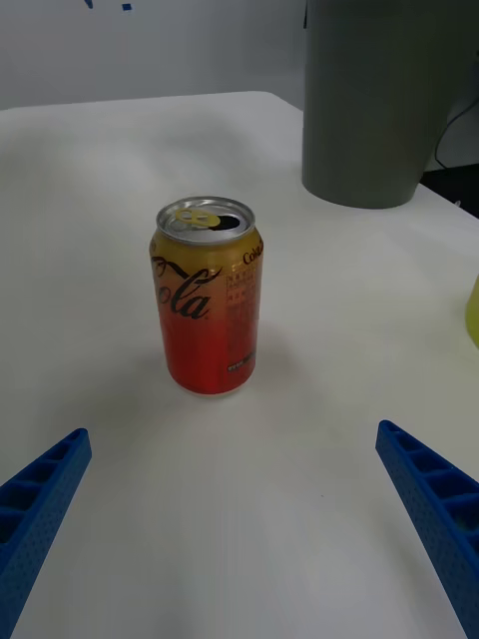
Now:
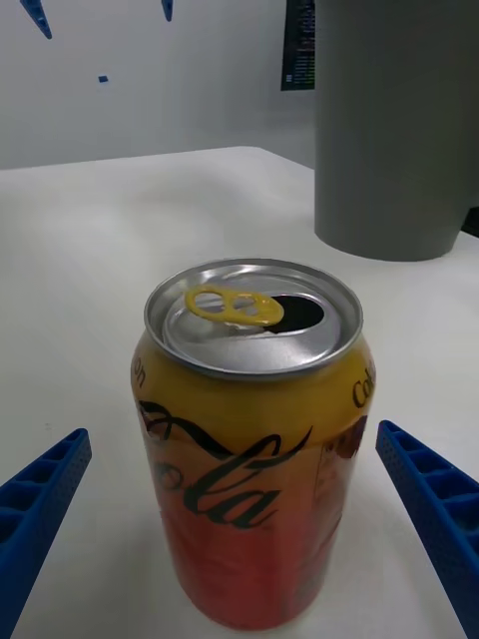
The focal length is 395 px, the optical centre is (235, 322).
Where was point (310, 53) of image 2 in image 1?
out of view
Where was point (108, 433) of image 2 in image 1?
[132, 308]
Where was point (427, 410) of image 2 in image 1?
[342, 308]
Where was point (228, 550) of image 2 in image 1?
[190, 334]
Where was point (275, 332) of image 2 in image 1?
[214, 230]
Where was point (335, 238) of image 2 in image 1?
[314, 186]
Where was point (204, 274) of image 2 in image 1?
[186, 203]
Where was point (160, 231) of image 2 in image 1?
[174, 173]
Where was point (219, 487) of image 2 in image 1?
[184, 294]
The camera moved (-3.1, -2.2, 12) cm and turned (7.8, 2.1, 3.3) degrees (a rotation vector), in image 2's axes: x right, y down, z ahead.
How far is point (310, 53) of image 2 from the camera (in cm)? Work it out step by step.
Same point in image 1: out of view, so can't triangulate
Estimated depth ≈ 142.0 cm
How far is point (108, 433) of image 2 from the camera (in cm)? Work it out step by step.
Same point in image 1: (132, 308)
Lens distortion: small
With the camera's turn undone = (132, 308) rotated by (-7.8, -2.1, -3.3) degrees = (117, 369)
Disparity in y = 369 - 433 = -64 px
Pixels from centre = 369 - 322 = 47 px
Depth = (focal length * move down - pixels from centre * move ahead) / disparity = (395 * (-2.2) - 47 * 12) / (-64) = (-869 - 564) / (-64) = -1433 / (-64) = 22.4 cm
